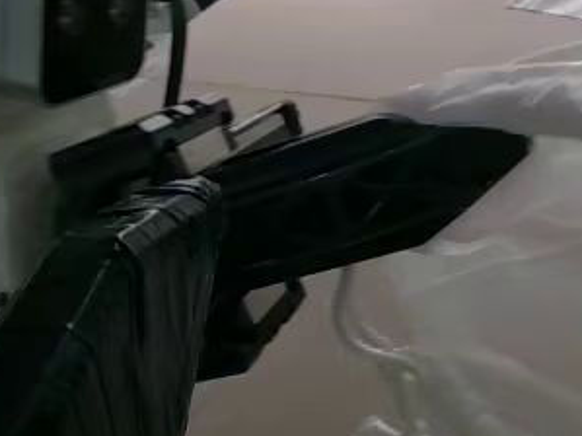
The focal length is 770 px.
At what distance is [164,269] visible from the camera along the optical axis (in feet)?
0.270

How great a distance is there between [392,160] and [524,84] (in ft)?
0.096

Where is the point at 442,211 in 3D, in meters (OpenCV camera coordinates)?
(0.024, -0.001, 0.119)

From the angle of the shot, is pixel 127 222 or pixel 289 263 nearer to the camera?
pixel 127 222

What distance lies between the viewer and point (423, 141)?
118 millimetres

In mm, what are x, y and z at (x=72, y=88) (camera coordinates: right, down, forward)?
(-45, -27, 165)

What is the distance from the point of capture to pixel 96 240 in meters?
0.081

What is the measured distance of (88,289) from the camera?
0.071 m

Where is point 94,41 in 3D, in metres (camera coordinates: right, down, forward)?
(-0.041, -0.037, 0.166)

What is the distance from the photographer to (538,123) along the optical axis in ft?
0.313

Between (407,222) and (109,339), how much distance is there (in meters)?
0.064

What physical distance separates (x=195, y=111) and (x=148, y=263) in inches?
4.03

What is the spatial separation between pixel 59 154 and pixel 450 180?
0.086m

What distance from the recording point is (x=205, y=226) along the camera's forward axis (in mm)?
96

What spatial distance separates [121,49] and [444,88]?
0.090m

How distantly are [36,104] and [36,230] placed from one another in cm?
2.7

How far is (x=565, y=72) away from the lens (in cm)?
9.3

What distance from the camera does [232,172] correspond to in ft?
0.492

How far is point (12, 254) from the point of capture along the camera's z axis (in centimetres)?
17.2
